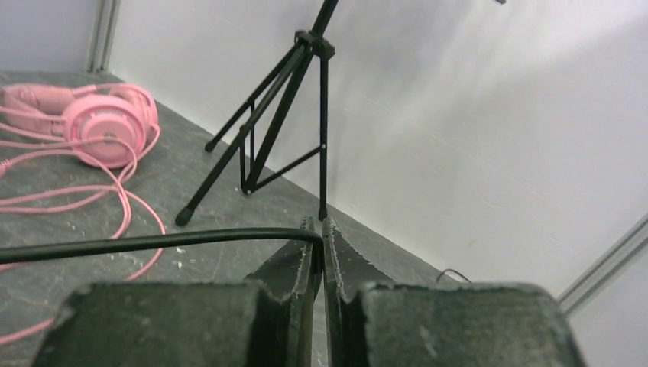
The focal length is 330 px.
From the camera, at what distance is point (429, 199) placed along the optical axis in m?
0.70

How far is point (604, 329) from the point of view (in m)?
0.57

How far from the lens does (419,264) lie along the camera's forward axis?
0.69 m

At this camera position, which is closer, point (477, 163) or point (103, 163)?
point (103, 163)

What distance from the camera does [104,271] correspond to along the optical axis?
0.35m

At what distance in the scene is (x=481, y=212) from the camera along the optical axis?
2.213 ft

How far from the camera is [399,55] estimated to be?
2.103 ft

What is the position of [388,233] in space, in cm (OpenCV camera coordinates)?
(14.6, 10.8, 73.0)

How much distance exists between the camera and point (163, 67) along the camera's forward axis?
783 mm

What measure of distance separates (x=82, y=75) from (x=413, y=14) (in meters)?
0.71

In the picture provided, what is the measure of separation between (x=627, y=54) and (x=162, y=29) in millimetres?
912

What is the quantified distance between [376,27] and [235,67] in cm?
31.6

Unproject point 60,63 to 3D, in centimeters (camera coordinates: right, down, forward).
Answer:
(-59.8, -27.6, 74.8)

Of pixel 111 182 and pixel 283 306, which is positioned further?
pixel 111 182

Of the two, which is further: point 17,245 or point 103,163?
point 103,163

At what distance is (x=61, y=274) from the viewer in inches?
12.75

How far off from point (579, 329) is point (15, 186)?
91.6cm
